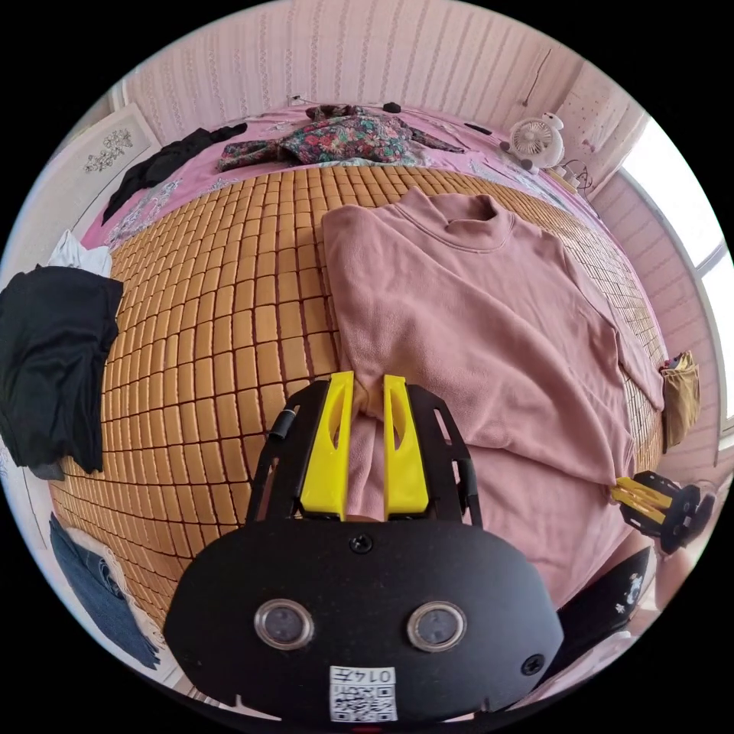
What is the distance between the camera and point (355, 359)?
186 millimetres

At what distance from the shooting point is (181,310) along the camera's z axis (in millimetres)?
201

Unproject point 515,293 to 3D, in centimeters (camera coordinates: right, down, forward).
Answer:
(21.2, -11.6, 25.9)

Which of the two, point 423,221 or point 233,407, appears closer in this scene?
point 233,407

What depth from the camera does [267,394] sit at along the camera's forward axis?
186mm

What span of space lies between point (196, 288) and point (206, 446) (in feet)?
0.649

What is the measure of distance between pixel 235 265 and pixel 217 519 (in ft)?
0.952

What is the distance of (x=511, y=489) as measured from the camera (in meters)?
0.176

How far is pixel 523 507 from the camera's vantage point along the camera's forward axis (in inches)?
6.71

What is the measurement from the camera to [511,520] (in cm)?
16.7

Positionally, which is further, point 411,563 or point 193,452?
point 193,452

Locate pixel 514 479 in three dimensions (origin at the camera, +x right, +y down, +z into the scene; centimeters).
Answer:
(15.3, 11.2, 18.2)

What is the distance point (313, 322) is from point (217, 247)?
0.209 metres

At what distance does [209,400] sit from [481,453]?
0.926 feet

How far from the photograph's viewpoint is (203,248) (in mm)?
229

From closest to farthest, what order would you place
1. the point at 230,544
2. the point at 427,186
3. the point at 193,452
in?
the point at 230,544
the point at 193,452
the point at 427,186

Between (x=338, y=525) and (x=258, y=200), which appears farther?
(x=258, y=200)

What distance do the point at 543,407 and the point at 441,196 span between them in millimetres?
348

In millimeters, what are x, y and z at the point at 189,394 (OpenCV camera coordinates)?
(-188, 22, 177)

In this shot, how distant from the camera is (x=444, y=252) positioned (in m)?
0.249

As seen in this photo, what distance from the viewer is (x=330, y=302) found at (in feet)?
0.719

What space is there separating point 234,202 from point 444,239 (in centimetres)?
36.3

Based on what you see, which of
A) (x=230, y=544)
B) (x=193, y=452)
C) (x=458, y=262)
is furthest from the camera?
(x=458, y=262)
